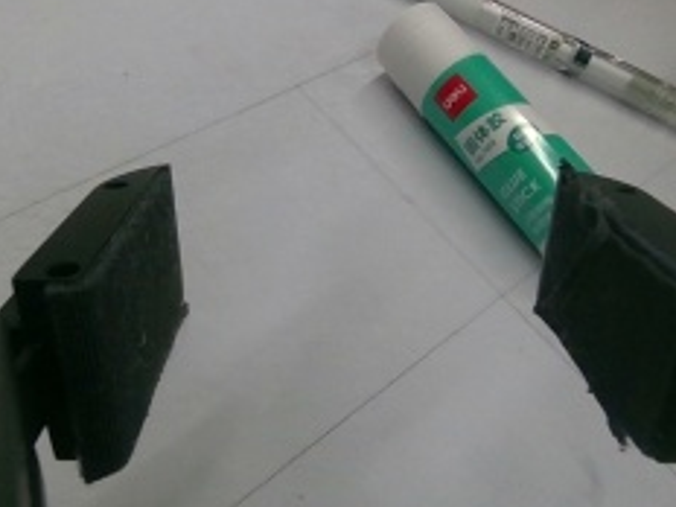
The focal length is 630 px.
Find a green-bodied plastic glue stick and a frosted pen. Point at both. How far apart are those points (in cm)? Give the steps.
Green-bodied plastic glue stick: at (476, 109), depth ≈ 17.7 cm
Frosted pen: at (590, 62), depth ≈ 22.0 cm
Difference in the image plane ≈ 5.8 cm
Depth difference = 22.0 − 17.7 = 4.3 cm
Total distance = √(difference in the image plane² + depth difference²) = √(5.8² + 4.3²) = 7.2 cm
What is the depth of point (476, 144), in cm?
17.9
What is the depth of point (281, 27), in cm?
21.4
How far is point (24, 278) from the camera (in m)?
0.07
